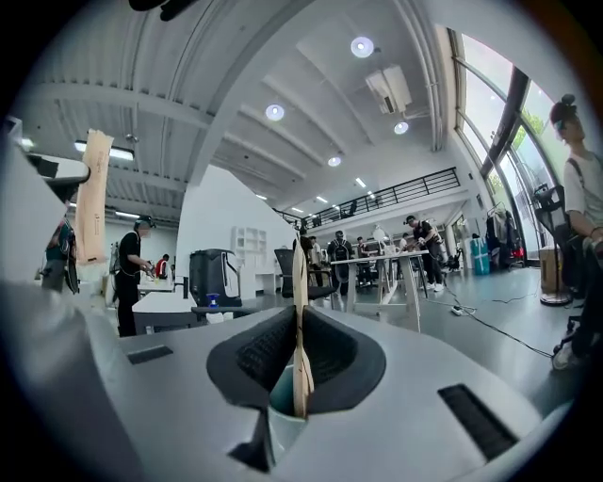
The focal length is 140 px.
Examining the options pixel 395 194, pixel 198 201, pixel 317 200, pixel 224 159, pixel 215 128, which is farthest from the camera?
pixel 317 200

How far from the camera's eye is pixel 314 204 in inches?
351.79

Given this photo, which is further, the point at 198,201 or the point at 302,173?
the point at 302,173

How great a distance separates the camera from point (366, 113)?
3.96m

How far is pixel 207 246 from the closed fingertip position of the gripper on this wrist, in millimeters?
3345

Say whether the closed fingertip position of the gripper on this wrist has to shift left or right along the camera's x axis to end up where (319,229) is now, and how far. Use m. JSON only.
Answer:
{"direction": "right", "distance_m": 0.874}

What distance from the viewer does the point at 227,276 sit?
2120 mm

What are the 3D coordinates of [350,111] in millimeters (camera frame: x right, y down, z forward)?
(1746, -4658, 4060)

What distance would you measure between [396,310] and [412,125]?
677.3 cm

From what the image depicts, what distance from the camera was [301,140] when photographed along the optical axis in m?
5.55

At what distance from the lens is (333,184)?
6.90 meters

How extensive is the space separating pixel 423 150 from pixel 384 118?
6.614 feet

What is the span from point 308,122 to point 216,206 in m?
4.65

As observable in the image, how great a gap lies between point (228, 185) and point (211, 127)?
8.458 ft

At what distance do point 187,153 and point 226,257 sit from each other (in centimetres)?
189.3

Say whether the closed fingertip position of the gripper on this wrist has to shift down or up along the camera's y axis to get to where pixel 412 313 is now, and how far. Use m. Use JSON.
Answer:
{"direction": "down", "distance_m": 0.358}

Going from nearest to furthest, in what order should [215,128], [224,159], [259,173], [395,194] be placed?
[215,128] → [395,194] → [224,159] → [259,173]

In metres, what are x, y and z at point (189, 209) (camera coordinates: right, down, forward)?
(-2.117, -0.545, 2.253)

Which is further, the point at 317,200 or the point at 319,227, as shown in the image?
the point at 317,200

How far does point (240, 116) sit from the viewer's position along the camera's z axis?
3.94 m

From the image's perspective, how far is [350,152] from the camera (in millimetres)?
6247

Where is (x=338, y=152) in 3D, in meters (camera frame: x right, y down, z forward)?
(1.786, -4.209, 6.300)

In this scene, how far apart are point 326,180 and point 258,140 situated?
3.83 meters

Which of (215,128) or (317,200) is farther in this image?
(317,200)

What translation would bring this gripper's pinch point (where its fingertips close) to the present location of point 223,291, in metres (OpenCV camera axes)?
(-1.219, 0.776, 1.883)

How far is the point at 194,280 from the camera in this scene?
1.93m

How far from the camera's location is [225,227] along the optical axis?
3.26 meters
